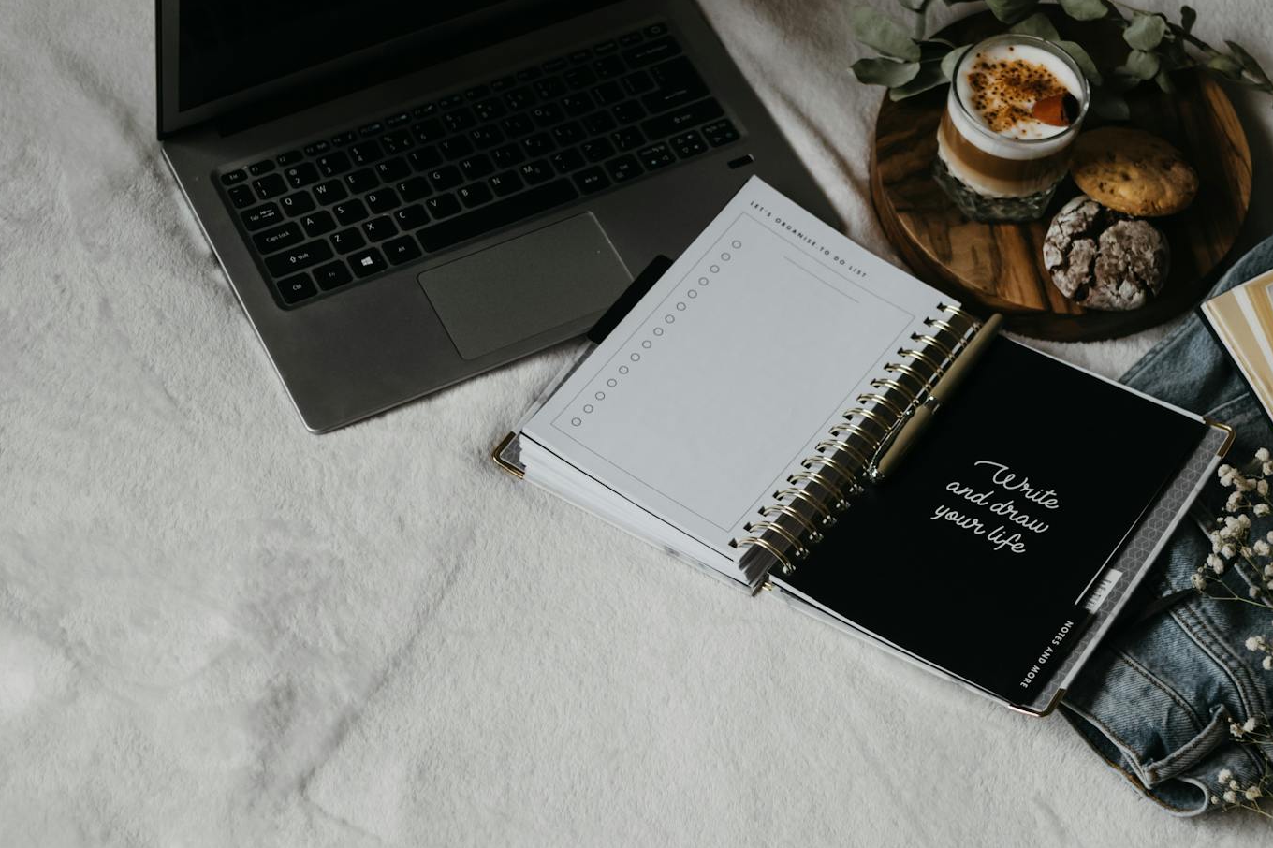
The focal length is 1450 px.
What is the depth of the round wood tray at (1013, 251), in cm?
94.0
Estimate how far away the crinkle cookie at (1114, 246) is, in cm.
89.7
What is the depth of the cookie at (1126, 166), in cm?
92.5
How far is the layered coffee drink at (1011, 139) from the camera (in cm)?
89.3
